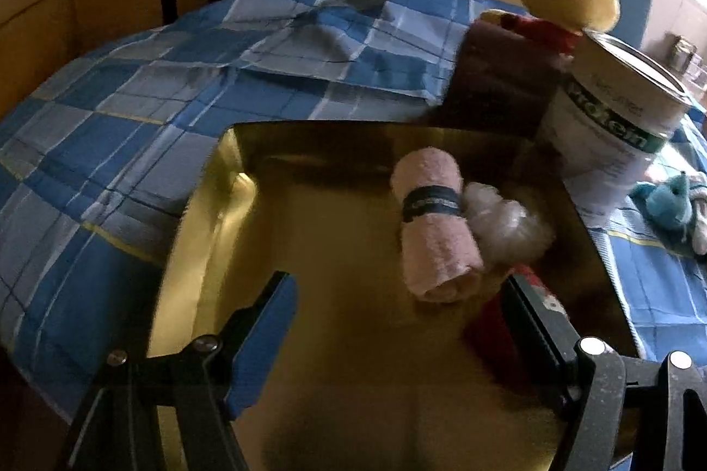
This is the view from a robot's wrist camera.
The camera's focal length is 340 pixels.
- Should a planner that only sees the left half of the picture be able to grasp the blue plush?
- No
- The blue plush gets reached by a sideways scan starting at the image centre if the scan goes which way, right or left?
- Right
